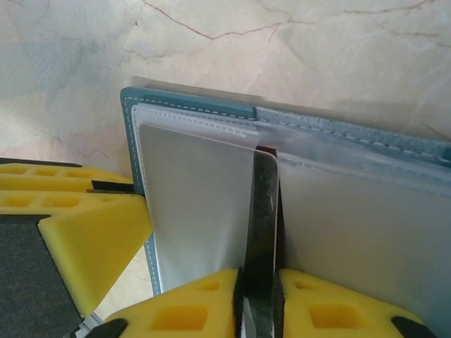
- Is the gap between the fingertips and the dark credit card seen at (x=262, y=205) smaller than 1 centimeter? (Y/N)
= N
